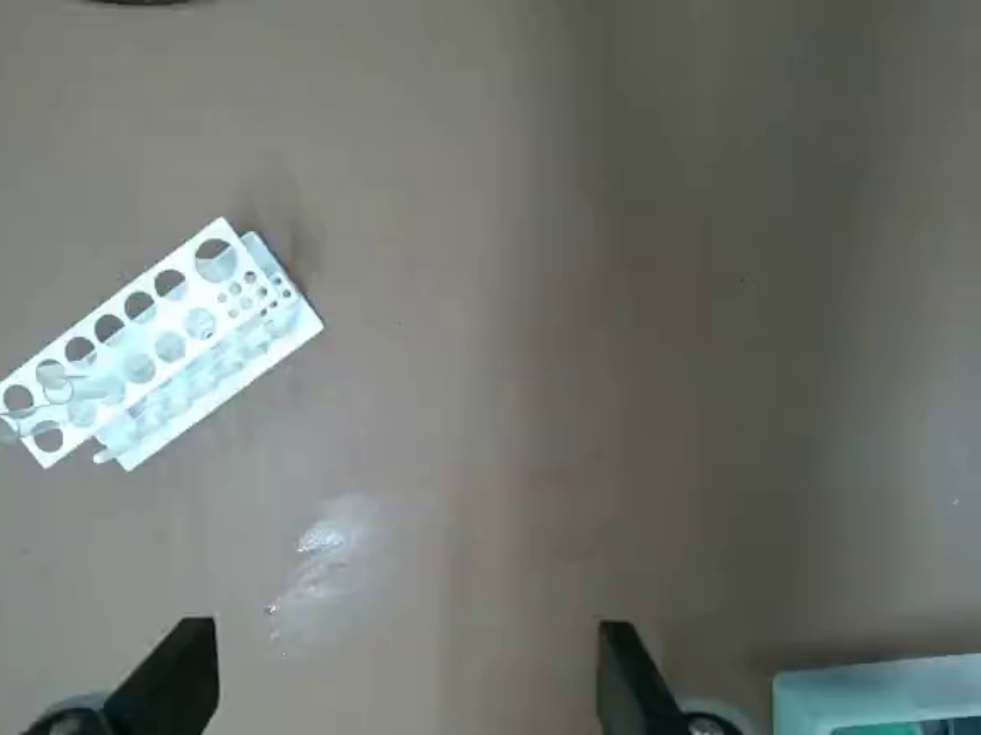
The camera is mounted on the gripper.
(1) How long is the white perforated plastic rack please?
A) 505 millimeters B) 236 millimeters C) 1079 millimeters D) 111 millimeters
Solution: B
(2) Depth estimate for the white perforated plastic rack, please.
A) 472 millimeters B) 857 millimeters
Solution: A
